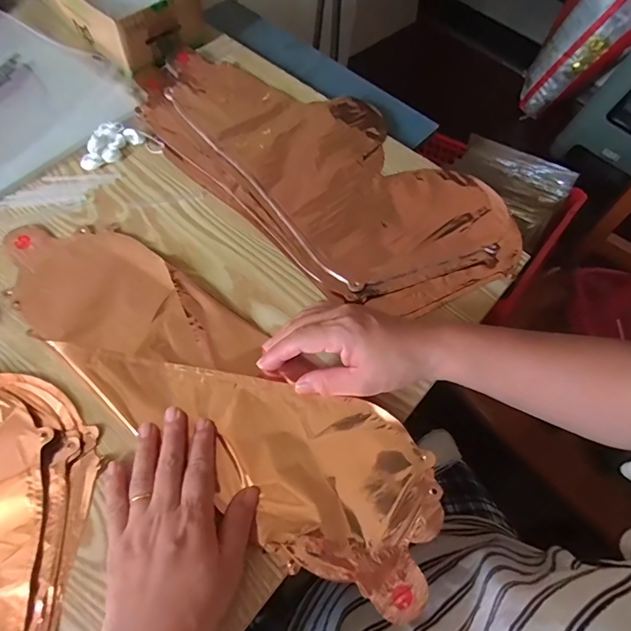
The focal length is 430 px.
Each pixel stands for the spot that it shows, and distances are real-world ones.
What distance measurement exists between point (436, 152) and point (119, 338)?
812mm

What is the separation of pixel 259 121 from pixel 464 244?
0.922 feet

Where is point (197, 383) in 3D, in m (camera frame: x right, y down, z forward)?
(-0.101, 0.058, 0.367)

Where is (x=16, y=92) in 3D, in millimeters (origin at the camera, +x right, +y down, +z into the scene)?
(-361, -269, 521)

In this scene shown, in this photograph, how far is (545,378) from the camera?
33.1 cm

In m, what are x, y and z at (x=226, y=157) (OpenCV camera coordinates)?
(-0.102, -0.182, 0.496)

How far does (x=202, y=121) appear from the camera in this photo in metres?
0.515

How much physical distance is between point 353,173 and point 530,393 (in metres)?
0.305

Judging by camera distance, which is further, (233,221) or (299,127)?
(299,127)

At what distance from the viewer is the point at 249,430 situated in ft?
1.166

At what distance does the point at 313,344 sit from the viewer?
331mm

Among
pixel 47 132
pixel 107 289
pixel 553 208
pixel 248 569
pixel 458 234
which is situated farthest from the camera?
pixel 553 208

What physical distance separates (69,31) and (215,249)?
431mm

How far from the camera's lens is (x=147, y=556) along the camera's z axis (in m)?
0.274

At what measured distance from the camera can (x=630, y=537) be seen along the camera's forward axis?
0.301m

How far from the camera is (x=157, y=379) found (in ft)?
1.206

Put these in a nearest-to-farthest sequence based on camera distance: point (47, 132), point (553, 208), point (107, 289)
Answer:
point (107, 289) → point (47, 132) → point (553, 208)

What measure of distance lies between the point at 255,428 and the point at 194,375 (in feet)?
0.229

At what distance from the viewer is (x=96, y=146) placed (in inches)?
18.93

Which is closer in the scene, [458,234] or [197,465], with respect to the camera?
[197,465]

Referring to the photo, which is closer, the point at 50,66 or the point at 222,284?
the point at 222,284

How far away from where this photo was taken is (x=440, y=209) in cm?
47.9

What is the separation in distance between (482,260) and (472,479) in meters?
0.287
